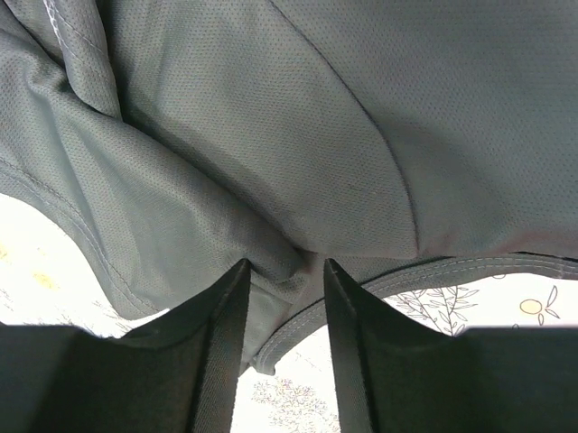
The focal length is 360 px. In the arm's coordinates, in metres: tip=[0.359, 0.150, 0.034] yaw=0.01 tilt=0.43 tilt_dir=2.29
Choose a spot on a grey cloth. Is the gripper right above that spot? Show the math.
Grey cloth: at (386, 137)
Where the gripper would land: (287, 264)
Error right in the image ≈ 0.034 m
Error up in the image ≈ 0.055 m
Image right, in the arm's axes = (cos(yaw), sin(yaw)) = (cos(0.01), sin(0.01)) = (1.000, 0.010)
Image up, in the arm's axes = (-sin(yaw), cos(yaw)) = (-0.010, 1.000)
Move = error right × image right + error up × image up = 0.034 × (1.000, 0.010) + 0.055 × (-0.010, 1.000) = (0.033, 0.055) m
Goal = tip + move = (0.359, 0.150) + (0.033, 0.055) = (0.392, 0.205) m
Length of the move = √(0.033² + 0.055²) = 0.064 m
Lined up (within 0.02 m)? 0.064 ≥ 0.02, so no
